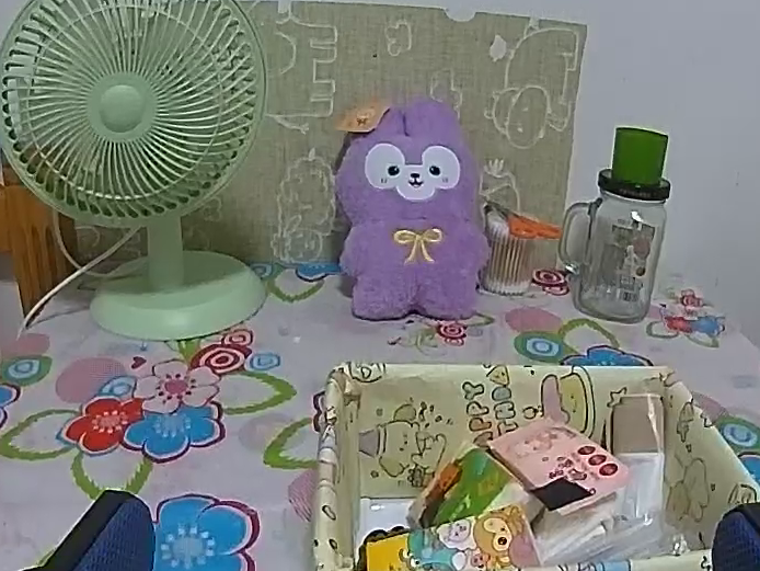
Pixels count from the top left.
To move the view from the purple plush toy over to the green cap at <641, 157>, should the camera pan right or left? right
Which way does the cotton-swab holder at <511, 250> travel if it's shoved inward, toward the photo's middle, left or right? left
The green cap at <641, 157> lands on which side, left or right, if the image is flipped top-to-bottom? right
If this photo were flipped top-to-bottom, which side of the purple plush toy would the green desk fan be on: left or right? left
